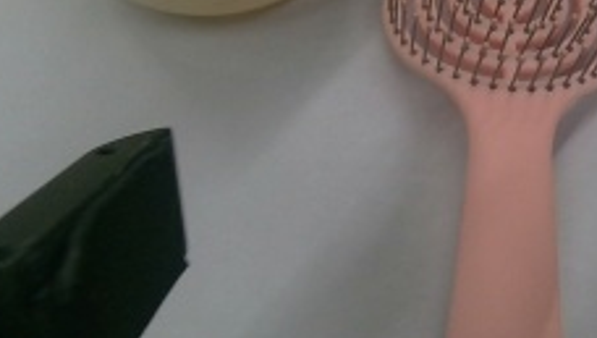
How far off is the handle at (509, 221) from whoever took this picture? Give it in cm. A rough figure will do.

13 centimetres

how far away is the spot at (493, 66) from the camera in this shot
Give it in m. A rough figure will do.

0.14 metres

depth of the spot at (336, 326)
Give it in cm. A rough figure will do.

15 centimetres

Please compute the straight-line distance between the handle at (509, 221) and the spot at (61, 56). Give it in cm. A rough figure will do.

14 centimetres

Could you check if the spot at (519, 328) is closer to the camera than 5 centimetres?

No

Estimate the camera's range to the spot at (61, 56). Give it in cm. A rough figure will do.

19 centimetres

